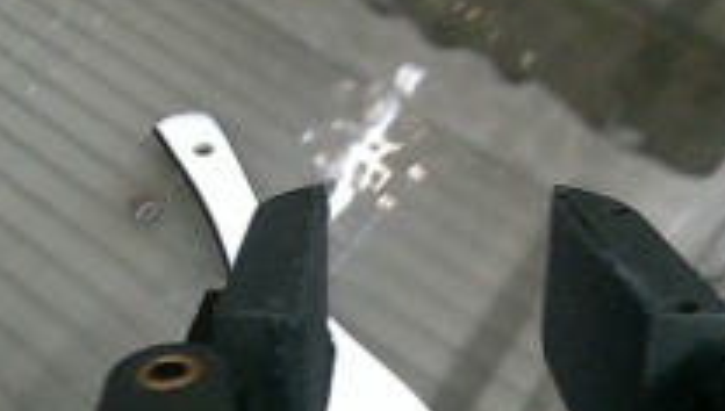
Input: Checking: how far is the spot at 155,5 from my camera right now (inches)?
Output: 9.7 inches
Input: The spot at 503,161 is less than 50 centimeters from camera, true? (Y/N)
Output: Y
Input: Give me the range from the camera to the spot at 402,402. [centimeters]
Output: 17.2 centimeters
